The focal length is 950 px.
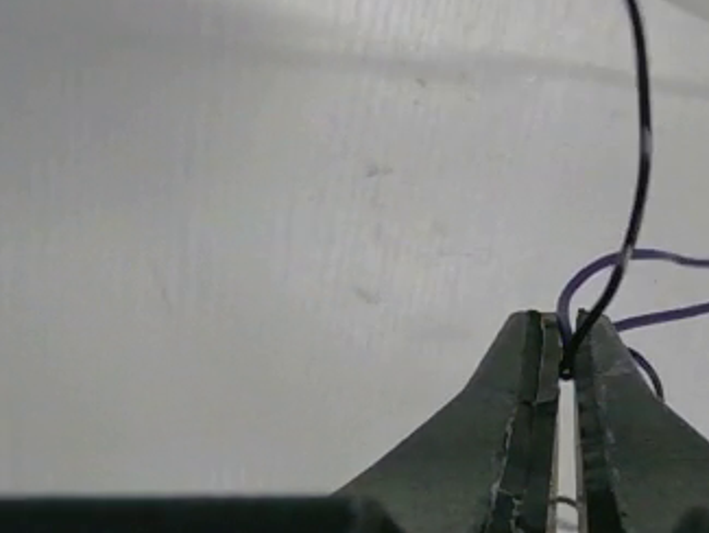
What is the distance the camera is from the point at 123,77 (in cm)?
26.7

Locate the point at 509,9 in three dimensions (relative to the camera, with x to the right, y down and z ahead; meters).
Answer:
(0.046, -0.077, 0.278)

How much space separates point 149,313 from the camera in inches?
11.61

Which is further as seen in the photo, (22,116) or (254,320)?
(254,320)

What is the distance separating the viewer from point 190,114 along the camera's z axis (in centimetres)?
27.4

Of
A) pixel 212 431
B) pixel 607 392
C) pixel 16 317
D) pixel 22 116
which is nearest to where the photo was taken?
pixel 607 392

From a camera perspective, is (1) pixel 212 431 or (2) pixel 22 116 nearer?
(2) pixel 22 116

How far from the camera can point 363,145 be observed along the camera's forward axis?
28.6cm

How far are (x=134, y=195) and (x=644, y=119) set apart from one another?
6.23 inches

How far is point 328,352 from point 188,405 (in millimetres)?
44

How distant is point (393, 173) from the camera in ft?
0.958

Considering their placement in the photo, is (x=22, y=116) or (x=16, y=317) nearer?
(x=22, y=116)

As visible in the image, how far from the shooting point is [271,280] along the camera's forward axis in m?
0.298

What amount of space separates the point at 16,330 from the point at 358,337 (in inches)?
3.78

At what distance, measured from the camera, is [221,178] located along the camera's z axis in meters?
0.283

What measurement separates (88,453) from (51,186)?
0.084 meters

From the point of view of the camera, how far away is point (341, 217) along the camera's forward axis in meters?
0.294

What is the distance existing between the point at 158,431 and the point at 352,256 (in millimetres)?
79

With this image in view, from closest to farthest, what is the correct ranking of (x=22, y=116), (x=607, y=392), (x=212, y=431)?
(x=607, y=392), (x=22, y=116), (x=212, y=431)

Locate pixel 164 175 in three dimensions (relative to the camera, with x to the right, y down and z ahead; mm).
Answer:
(-51, -26, 279)

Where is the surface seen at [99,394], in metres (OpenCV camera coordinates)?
(-0.072, 0.037, 0.302)

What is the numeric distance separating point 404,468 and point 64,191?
210mm

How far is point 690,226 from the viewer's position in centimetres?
32.1
